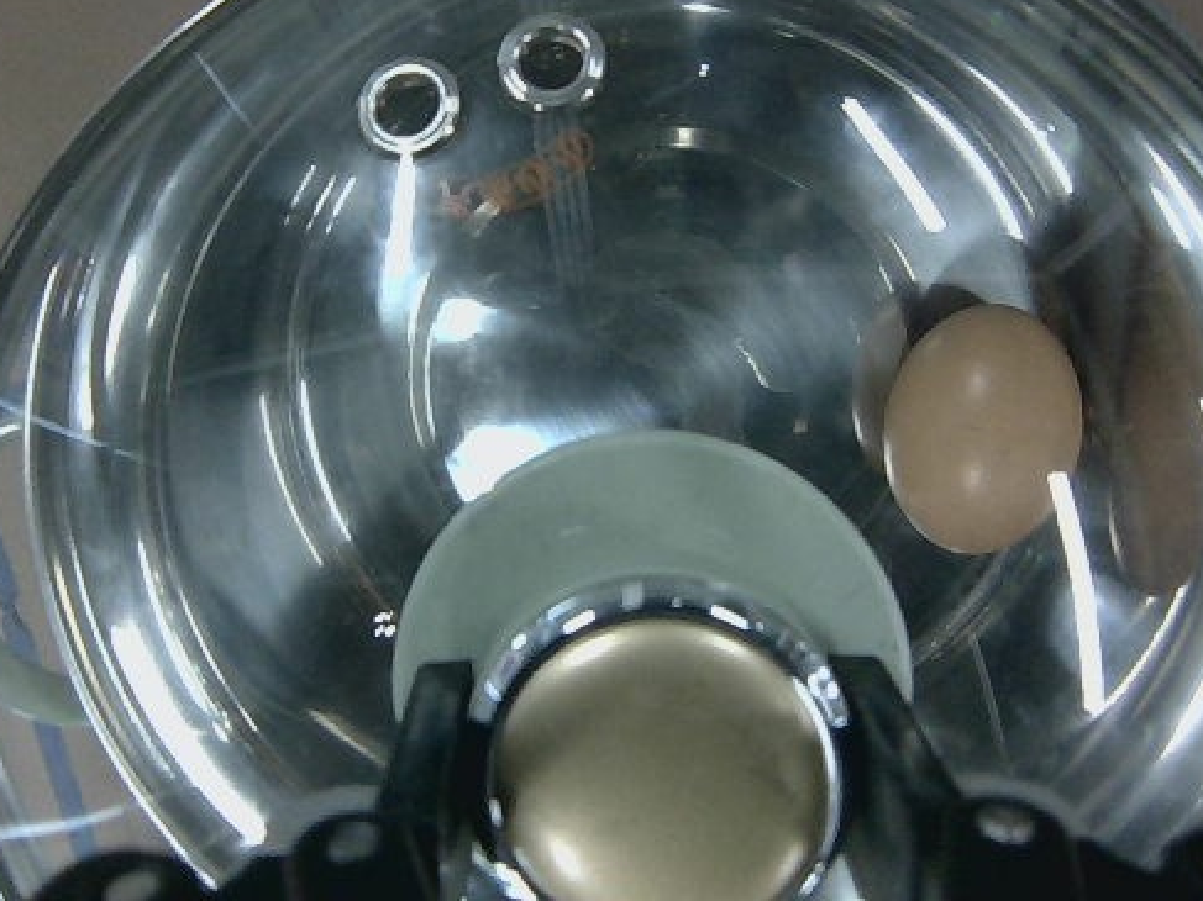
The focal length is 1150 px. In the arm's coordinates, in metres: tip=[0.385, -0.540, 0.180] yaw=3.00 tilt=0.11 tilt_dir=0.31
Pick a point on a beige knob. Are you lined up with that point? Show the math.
Beige knob: at (655, 754)
Spot straight below the gripper: (645, 721)
Gap right in the image ≈ 0.002 m
Gap up in the image ≈ 0.011 m, after correcting for the viewing angle (in raw pixels, the point is below the landing spot)
Image right, in the arm's axes = (cos(yaw), sin(yaw)) = (cos(3.00), sin(3.00)) = (-0.990, 0.141)
Image up, in the arm's axes = (-sin(yaw), cos(yaw)) = (-0.141, -0.990)
Move = gap right × image right + gap up × image up = 0.002 × (-0.990, 0.141) + 0.011 × (-0.141, -0.990) = (-0.004, -0.011) m
Goal = tip + move = (0.385, -0.540) + (-0.004, -0.011) = (0.381, -0.551) m
Length of the move = √((-0.004)² + (-0.011)²) = 0.012 m
Lined up (within 0.02 m)? 0.012 < 0.02, so yes
